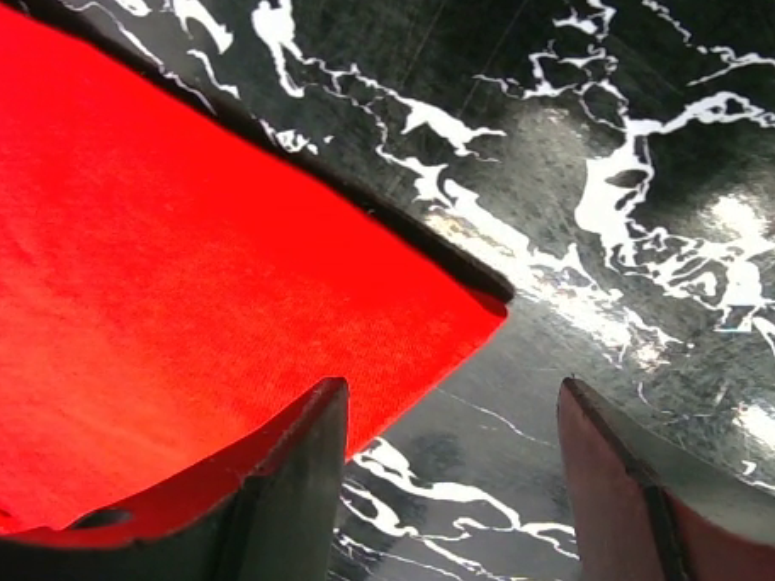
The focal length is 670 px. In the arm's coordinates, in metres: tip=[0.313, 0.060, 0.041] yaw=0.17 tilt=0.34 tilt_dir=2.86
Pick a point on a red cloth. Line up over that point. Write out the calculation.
Red cloth: at (136, 284)
Spot straight below the gripper: (485, 315)
Offset right in the image ~ -0.114 m
Offset up in the image ~ -0.018 m (measured parallel to the ground, though from here the point appears above the landing spot)
Image right, in the arm's axes = (cos(yaw), sin(yaw)) = (cos(0.17), sin(0.17)) = (0.986, 0.169)
Image up, in the arm's axes = (-sin(yaw), cos(yaw)) = (-0.169, 0.986)
Move = offset right * image right + offset up * image up = -0.114 * (0.986, 0.169) + (-0.018) * (-0.169, 0.986) = (-0.109, -0.037) m
New position = tip + move = (0.313, 0.060) + (-0.109, -0.037) = (0.204, 0.023) m
Distance to move = sqrt((-0.109)**2 + (-0.037)**2) = 0.115 m
Lined up before moving (within 0.02 m)? 0.115 >= 0.02, so no
